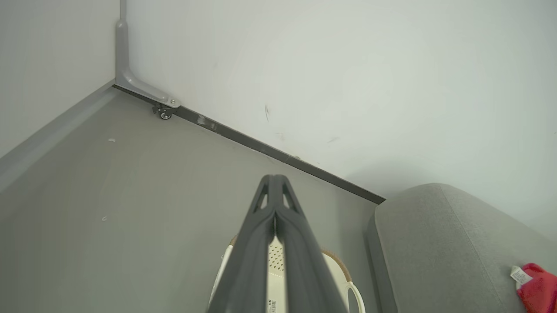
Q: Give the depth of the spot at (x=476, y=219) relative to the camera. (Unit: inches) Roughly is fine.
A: Around 21 in.
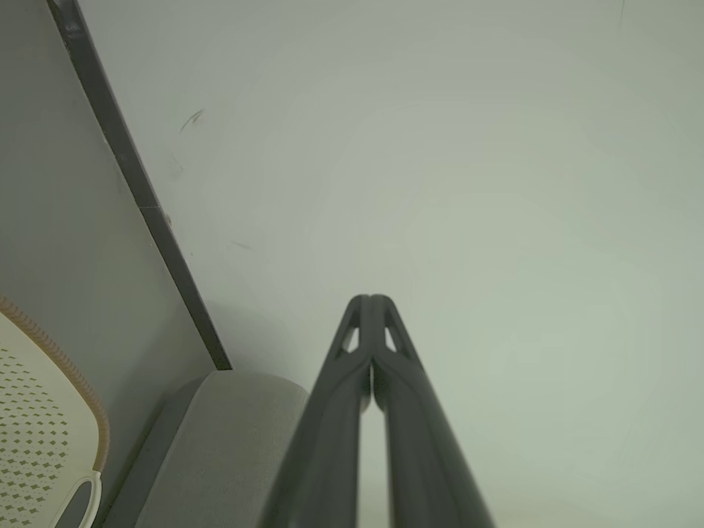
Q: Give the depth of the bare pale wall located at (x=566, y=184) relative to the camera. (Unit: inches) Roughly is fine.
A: Around 16 in.
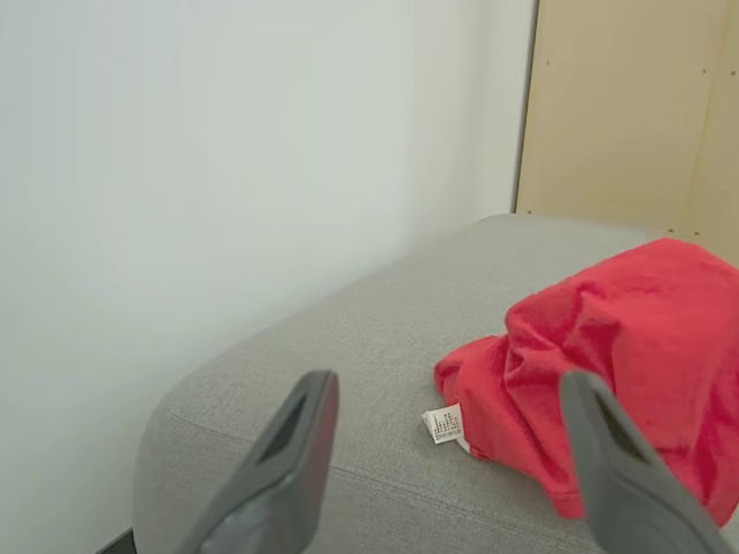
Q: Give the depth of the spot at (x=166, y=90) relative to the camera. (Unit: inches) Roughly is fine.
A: Around 30 in.
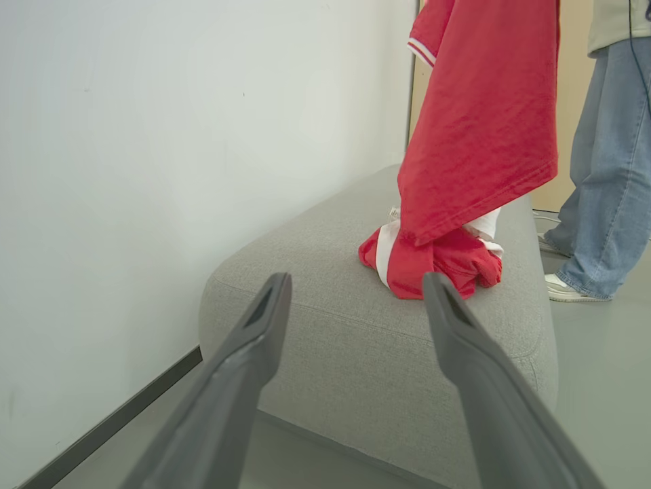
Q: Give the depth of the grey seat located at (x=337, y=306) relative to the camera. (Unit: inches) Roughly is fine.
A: Around 19 in.
